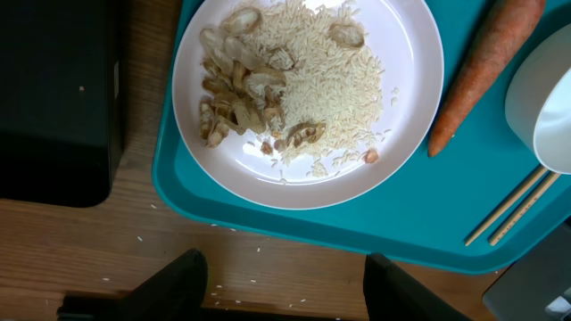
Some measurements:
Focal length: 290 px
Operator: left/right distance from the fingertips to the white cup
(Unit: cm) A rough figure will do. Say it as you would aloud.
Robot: seventeen centimetres to the right
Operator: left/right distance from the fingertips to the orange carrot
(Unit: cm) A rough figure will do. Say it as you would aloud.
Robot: fourteen centimetres to the right
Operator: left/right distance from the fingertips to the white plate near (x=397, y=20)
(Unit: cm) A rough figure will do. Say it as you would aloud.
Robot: seven centimetres to the right
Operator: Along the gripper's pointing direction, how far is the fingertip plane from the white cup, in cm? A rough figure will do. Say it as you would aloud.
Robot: twelve centimetres
